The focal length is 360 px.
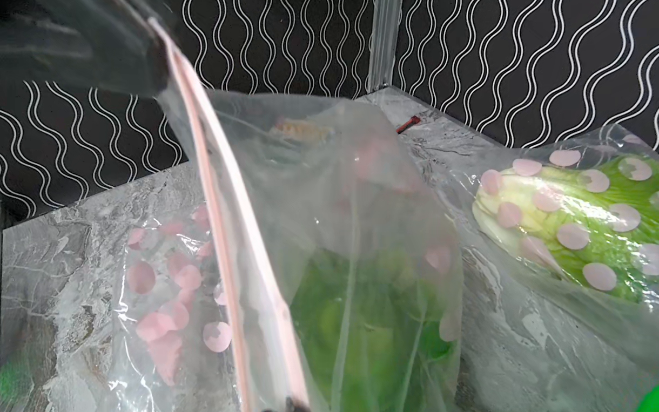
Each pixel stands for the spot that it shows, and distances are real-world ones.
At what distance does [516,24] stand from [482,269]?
35.6cm

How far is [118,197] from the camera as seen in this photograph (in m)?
0.507

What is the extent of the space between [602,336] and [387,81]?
1.900 ft

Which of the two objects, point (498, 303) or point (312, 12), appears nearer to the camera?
point (498, 303)

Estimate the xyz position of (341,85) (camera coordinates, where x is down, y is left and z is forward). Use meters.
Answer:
(-0.234, -0.017, 0.778)

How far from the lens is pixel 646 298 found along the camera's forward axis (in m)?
0.415

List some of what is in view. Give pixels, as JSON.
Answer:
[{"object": "chinese cabbage", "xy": [366, 334]}]

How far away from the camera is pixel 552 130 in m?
0.587

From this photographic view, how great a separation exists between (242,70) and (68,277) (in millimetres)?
410

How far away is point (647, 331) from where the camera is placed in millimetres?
389

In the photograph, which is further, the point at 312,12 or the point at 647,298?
the point at 312,12

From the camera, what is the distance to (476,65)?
647 mm

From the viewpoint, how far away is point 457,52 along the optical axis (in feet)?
2.186

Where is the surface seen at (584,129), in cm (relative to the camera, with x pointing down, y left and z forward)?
(-9.7, -34.5, 55.5)

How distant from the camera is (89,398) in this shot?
0.999 feet

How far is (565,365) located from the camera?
0.359m

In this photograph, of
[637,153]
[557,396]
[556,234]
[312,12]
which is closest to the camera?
[557,396]

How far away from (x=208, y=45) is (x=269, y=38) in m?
0.110
